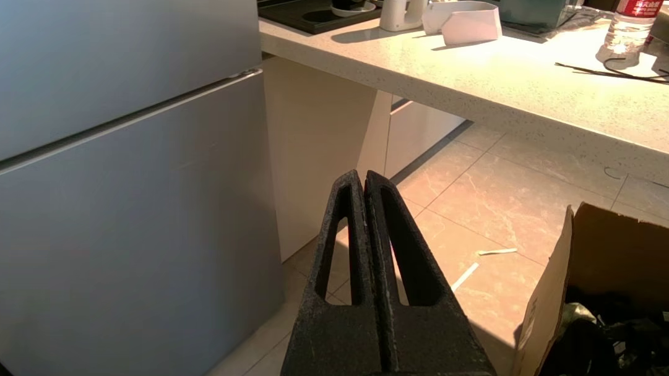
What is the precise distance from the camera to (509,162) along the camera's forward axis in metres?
1.89

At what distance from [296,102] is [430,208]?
0.85 m

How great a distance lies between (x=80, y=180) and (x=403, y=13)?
66.2 centimetres

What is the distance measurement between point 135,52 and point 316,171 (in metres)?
0.68

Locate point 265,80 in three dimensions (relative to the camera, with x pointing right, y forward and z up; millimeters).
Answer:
(-157, 902, 242)

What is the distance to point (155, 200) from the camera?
0.73 meters

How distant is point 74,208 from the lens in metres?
0.62

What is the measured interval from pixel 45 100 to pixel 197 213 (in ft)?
1.15

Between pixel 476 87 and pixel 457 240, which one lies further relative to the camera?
pixel 457 240

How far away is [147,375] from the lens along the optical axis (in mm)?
898

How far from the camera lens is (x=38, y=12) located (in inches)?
19.34

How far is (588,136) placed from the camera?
0.52 metres

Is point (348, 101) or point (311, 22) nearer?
point (311, 22)

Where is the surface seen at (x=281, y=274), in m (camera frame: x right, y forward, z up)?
(-0.156, 1.169, -0.253)

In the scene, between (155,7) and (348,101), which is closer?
(155,7)

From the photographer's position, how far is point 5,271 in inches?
22.70

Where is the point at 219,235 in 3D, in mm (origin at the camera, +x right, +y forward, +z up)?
(-261, 897, -108)

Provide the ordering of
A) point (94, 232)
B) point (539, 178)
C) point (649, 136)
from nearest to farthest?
point (649, 136) < point (94, 232) < point (539, 178)

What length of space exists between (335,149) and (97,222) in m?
0.73

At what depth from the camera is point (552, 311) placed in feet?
2.81

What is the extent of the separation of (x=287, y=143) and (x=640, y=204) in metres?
1.57

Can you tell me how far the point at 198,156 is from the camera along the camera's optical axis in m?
0.77

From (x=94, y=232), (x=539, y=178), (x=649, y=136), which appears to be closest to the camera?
(x=649, y=136)
